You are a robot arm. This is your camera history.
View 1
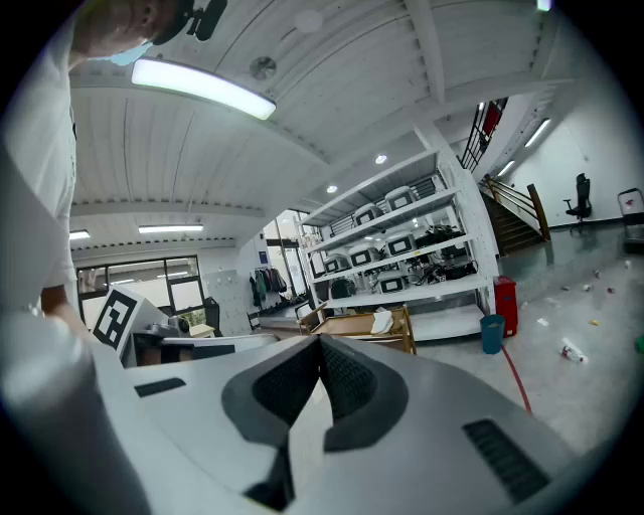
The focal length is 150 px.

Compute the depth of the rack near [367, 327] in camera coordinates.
0.88m
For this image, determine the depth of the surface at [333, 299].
2.17m
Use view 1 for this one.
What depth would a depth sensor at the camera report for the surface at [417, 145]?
1.78m
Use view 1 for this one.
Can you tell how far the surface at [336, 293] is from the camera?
2.15m
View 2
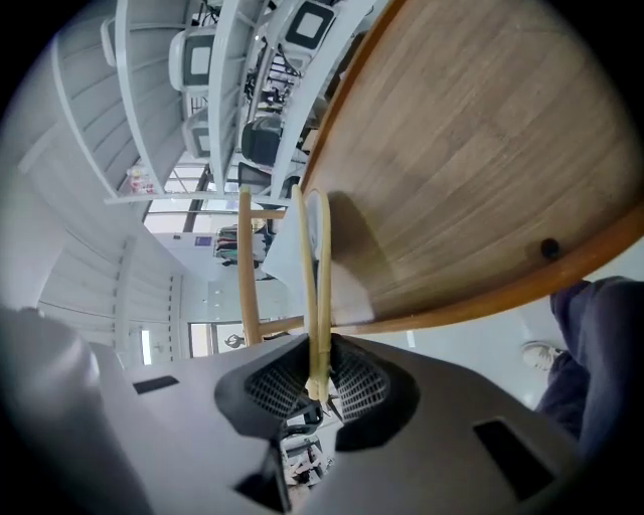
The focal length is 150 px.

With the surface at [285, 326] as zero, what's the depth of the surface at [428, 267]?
-0.13m
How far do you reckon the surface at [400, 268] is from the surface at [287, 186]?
1.38m
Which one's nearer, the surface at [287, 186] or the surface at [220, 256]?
the surface at [287, 186]
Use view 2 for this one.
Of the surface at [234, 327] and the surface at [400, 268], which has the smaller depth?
the surface at [400, 268]
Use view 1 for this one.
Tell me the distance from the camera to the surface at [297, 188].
2.74m
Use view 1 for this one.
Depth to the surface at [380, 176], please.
1.37m
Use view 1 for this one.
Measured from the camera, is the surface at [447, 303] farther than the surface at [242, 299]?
no
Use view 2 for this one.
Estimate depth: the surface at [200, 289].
3.09m
